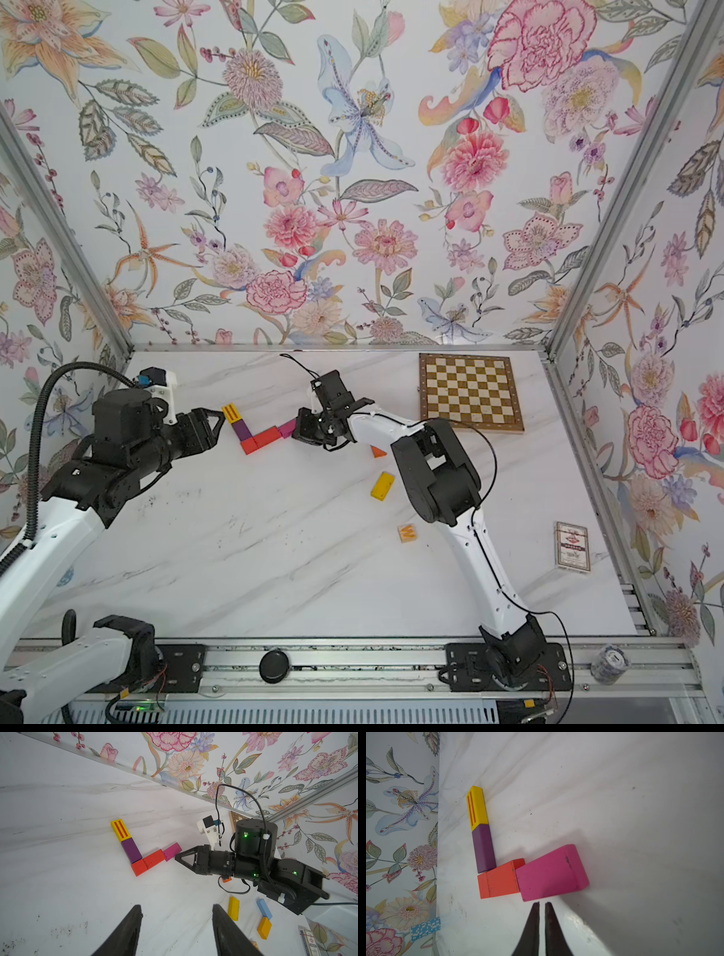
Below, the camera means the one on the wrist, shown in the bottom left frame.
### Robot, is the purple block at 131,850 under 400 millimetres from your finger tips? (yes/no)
yes

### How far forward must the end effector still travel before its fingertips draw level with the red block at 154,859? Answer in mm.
about 220 millimetres

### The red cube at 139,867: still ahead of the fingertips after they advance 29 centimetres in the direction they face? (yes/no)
no

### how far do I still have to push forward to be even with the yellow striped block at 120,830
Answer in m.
about 0.243 metres

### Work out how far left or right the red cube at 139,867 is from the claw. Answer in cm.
left 9.4 centimetres

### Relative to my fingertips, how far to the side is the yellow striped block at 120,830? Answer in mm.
left 149 millimetres

